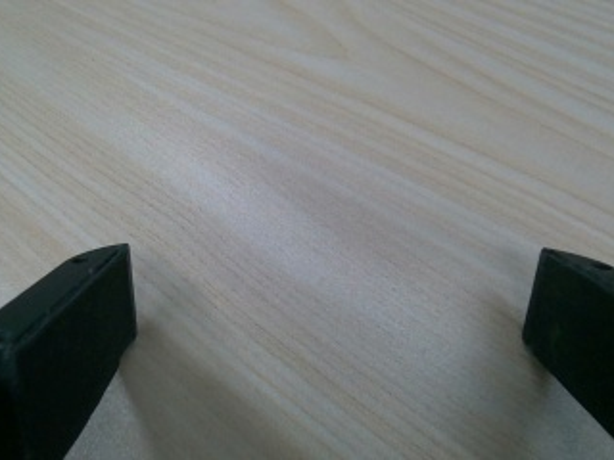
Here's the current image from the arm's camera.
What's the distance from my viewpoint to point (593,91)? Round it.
0.14 m.
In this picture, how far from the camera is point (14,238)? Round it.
0.11 m.
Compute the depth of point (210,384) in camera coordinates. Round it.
0.09 m.
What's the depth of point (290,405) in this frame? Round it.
0.09 m.
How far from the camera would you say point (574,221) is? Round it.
0.12 m.
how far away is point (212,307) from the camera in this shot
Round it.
0.10 m.
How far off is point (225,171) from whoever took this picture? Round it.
0.12 m.
